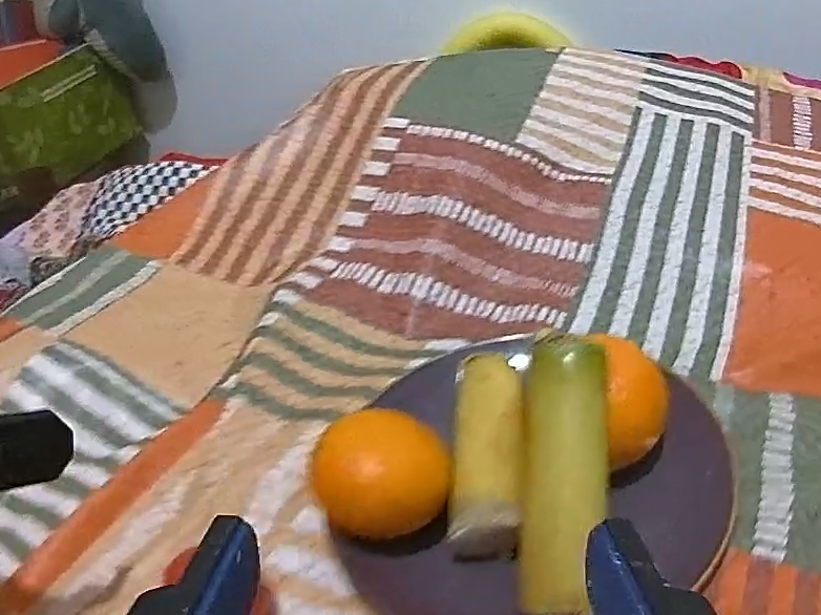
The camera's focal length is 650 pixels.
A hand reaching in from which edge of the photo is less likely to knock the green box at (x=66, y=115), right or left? right
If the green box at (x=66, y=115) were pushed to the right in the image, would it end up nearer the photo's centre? yes
